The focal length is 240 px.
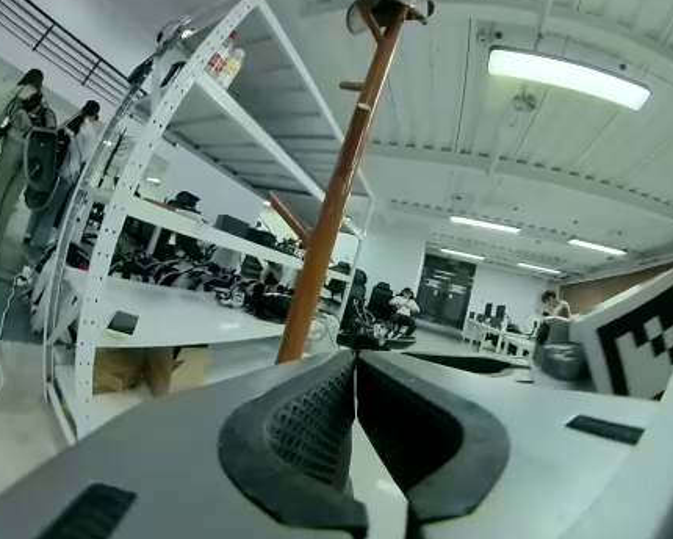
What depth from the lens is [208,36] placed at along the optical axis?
0.450m

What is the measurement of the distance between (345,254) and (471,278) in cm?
313.4

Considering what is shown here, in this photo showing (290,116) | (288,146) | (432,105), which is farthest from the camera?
(432,105)

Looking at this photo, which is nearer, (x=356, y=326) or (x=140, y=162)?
(x=140, y=162)

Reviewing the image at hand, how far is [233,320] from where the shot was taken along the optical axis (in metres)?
1.096

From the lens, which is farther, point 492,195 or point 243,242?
point 492,195

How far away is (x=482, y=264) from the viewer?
5.251m

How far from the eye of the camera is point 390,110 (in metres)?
2.192

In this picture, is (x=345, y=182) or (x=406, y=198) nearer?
(x=345, y=182)

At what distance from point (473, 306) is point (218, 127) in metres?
6.062

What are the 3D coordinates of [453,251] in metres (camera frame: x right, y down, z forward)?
(2.741, -0.384, 5.173)

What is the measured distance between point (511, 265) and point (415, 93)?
5.038 metres

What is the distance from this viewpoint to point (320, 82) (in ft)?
6.413

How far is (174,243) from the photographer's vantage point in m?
2.719

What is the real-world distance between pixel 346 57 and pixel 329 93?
0.528 metres

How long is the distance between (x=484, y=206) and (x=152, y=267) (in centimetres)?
466.0

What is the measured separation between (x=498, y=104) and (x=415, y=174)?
6.103ft

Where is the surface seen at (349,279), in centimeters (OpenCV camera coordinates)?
(12.0, 9.4, 215.3)

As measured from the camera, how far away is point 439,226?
5058mm

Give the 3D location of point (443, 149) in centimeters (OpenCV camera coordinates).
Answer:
(135.3, -150.0, 256.8)

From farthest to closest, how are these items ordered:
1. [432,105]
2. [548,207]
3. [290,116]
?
[548,207] > [432,105] > [290,116]

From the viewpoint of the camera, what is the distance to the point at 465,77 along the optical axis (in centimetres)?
143.5

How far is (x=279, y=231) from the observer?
531.4 centimetres
